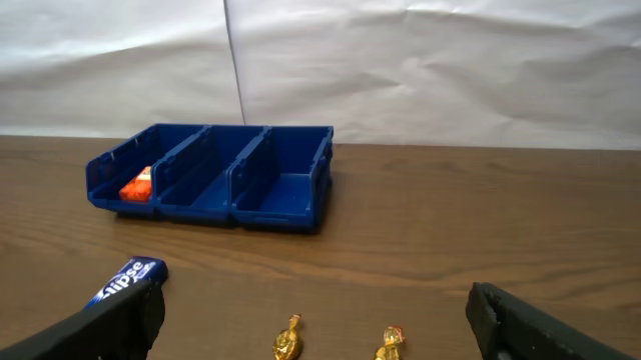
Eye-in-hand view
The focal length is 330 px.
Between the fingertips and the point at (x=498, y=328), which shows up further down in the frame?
The point at (x=498, y=328) is further down in the frame.
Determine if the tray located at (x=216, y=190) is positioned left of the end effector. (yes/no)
Yes.
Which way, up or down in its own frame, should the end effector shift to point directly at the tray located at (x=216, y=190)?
It's down.
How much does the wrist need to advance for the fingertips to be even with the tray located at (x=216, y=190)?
That'd be 13.5 inches.
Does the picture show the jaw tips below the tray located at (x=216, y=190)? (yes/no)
Yes.
